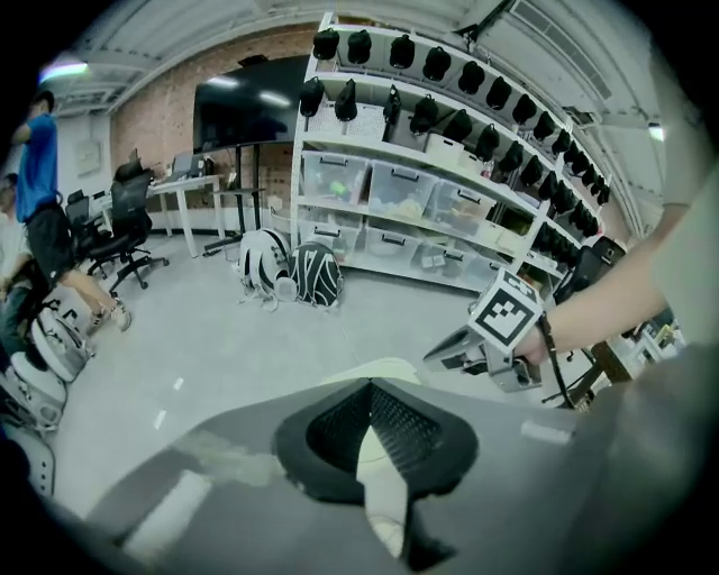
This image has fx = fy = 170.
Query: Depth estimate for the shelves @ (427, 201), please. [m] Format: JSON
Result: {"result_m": 0.99}
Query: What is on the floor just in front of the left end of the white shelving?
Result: Two black and white backpacks
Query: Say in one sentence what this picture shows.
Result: A wide view from a gripper camera shows an indoor workspace with shelves of caps and bins, bags on the floor, and a person's arm holding a device with a square marker.
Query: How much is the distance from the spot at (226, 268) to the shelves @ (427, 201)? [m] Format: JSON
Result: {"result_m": 1.67}
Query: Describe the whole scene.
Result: This is a fisheye view of a bright workroom with a pale floor, a brick wall and white shelving that holds rows of black caps and clear plastic bins. A large dark screen, desks and office chairs are towards the back, and people are at the left edge. On the right, an arm reaches in with a hand-held device that has a black and white marker on it, and a dark gripper is at the bottom.
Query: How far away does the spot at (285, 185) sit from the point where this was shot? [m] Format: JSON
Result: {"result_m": 1.51}
